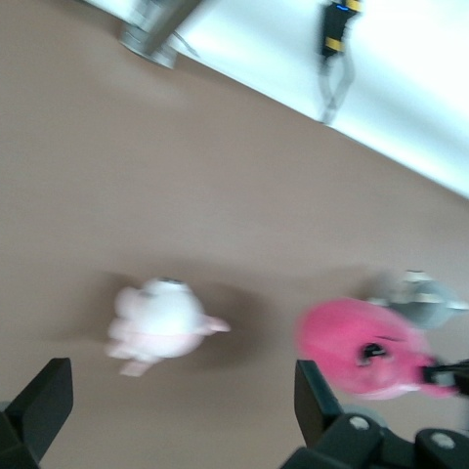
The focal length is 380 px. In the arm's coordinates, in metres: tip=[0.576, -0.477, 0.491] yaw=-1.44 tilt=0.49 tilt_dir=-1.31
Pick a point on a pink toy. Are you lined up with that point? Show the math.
Pink toy: at (370, 354)
Spot straight below the gripper: (56, 273)
Error right in the image ~ 0.369 m
Error up in the image ~ -0.112 m
Image right, in the arm's axes = (cos(yaw), sin(yaw)) = (cos(-1.44), sin(-1.44)) = (0.130, -0.991)
Image up, in the arm's axes = (-sin(yaw), cos(yaw)) = (0.991, 0.130)
Move = error right * image right + error up * image up = 0.369 * (0.130, -0.991) + (-0.112) * (0.991, 0.130) = (-0.063, -0.380) m
Target = tip + move = (0.576, -0.477) + (-0.063, -0.380) = (0.513, -0.857) m
Length of the move = sqrt((-0.063)**2 + (-0.380)**2) = 0.385 m
Lined up (within 0.02 m)? 0.385 >= 0.02, so no
